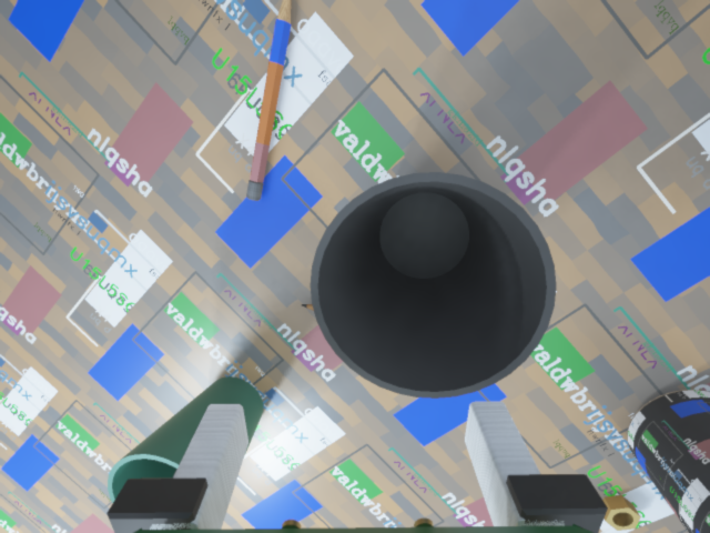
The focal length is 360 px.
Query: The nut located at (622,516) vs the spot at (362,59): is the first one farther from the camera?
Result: yes
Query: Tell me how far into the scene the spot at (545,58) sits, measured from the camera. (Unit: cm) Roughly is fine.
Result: approx. 19 cm
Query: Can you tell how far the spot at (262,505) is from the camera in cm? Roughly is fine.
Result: approx. 32 cm
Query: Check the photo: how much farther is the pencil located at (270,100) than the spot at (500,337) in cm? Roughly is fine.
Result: approx. 6 cm
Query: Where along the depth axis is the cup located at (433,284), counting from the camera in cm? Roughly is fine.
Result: approx. 22 cm
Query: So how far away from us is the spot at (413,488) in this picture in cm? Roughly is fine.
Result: approx. 29 cm
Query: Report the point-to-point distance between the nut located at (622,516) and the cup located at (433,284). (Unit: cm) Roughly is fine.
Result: approx. 22 cm
